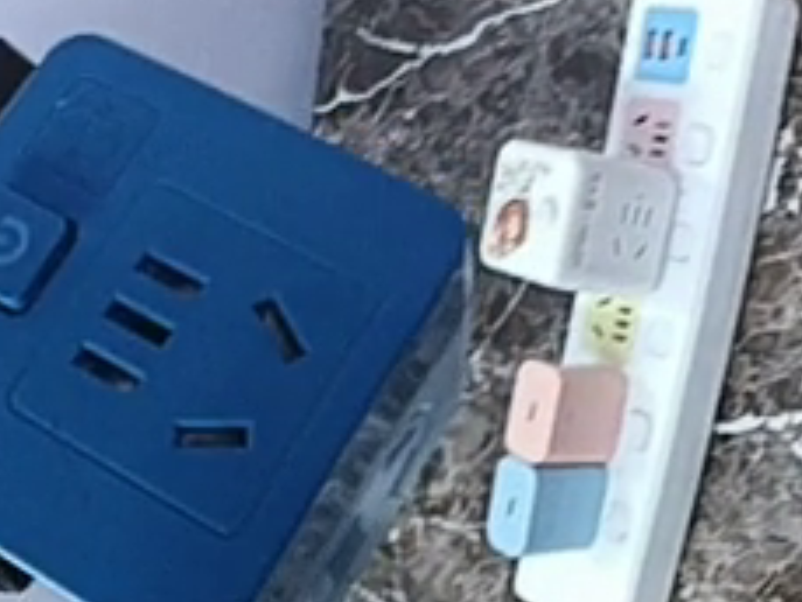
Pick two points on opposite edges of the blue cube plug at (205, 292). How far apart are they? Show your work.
Physical size ≈ 5.8 cm
Endpoints: (32, 573), (305, 133)
Apparent size = √((305 − 32)² + (573 − 133)²) = 518 px
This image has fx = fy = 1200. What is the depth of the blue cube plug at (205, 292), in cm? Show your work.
Distance from the camera = focal length × physical size ÷ apparent size = 1200 × 5.8 ÷ 518 = 13.4 cm
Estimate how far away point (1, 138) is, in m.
0.136
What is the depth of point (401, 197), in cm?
13.3
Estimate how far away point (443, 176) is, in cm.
69.1
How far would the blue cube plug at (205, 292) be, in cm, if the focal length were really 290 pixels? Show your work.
Distance from the camera = focal length × physical size ÷ apparent size = 290 × 5.8 ÷ 518 = 3.2 cm
